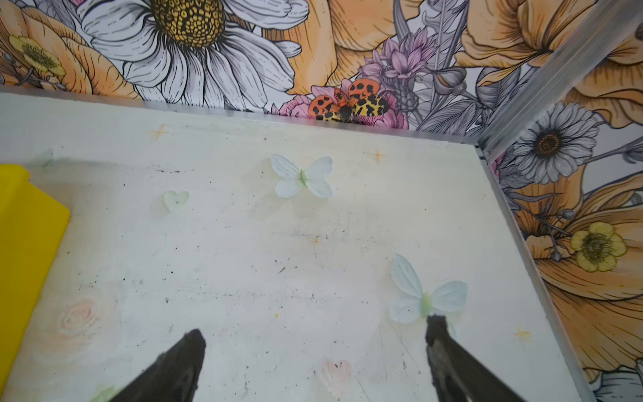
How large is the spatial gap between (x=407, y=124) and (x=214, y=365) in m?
0.484

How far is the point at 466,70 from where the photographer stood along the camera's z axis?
0.371m

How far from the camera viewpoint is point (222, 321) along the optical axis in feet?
0.837

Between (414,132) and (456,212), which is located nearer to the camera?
(456,212)

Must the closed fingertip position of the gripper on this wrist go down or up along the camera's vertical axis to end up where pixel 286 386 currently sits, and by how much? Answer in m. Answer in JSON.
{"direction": "down", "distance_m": 0.120}

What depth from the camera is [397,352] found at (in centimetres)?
25.6

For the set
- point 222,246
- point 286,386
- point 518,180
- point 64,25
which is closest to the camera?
point 286,386

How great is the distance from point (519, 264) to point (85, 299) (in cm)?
55.7

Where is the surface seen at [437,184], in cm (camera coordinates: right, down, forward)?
(20.6, -4.0, 38.1)

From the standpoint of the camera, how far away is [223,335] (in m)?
0.248

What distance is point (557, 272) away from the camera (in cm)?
35.1

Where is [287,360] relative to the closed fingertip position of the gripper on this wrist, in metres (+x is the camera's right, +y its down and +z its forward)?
(-0.029, 0.102, 0.148)

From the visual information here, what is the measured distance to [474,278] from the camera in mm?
307

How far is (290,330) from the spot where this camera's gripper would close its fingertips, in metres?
0.182

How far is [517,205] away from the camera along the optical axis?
42.2 cm

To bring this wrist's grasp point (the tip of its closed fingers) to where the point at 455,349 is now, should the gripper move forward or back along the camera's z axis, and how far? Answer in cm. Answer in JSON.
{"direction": "back", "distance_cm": 1.8}

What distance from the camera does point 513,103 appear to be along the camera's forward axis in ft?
1.340

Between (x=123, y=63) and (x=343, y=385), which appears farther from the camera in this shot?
(x=123, y=63)

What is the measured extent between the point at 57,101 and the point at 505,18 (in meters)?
0.723

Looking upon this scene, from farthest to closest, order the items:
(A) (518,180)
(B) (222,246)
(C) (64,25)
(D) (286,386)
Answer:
(A) (518,180) > (C) (64,25) > (B) (222,246) > (D) (286,386)

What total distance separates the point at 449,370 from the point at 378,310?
213 mm

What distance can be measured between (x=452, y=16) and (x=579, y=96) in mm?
227

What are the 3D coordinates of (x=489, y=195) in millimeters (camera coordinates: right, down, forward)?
(293, -23, 379)

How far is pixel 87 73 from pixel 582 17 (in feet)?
2.529

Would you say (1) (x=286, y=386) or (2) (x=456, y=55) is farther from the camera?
(2) (x=456, y=55)

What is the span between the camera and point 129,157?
0.349 meters

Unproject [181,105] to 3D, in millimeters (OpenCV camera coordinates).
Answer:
(-259, -189, 433)
